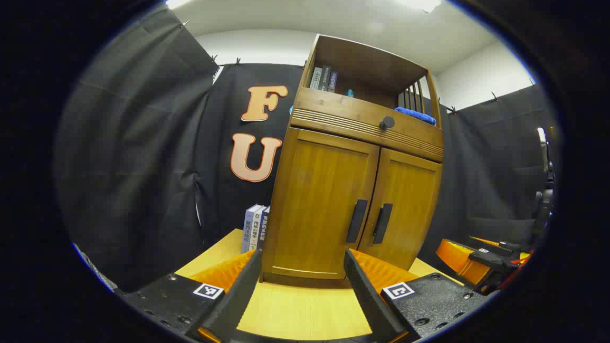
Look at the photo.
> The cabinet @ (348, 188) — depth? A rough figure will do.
17 in.
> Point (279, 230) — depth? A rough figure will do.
17 in.
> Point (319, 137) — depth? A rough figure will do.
17 in.
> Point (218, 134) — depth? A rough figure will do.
38 in.
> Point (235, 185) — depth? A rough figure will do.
38 in.
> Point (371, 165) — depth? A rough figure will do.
18 in.
